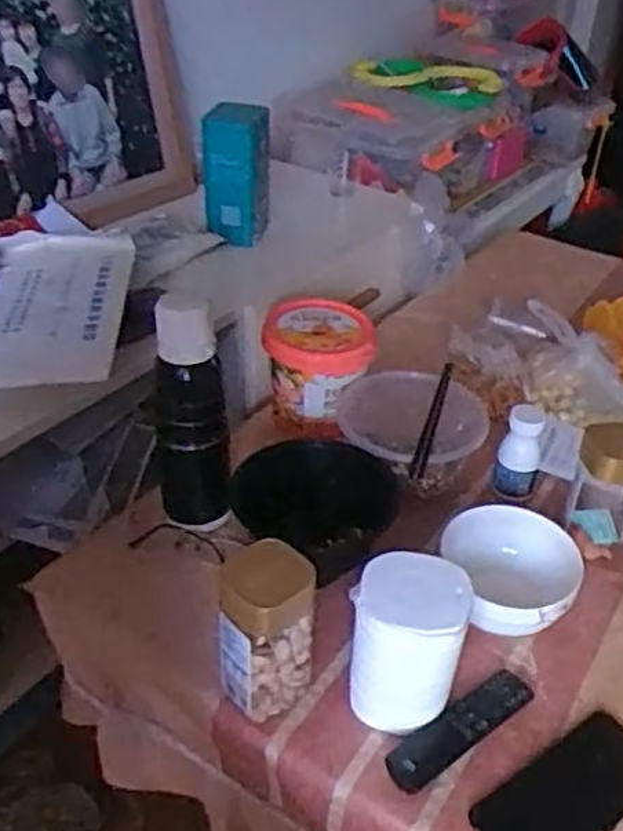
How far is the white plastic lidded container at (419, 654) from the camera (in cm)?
67.8
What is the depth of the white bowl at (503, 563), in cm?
80.0
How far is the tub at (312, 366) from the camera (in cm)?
101.5
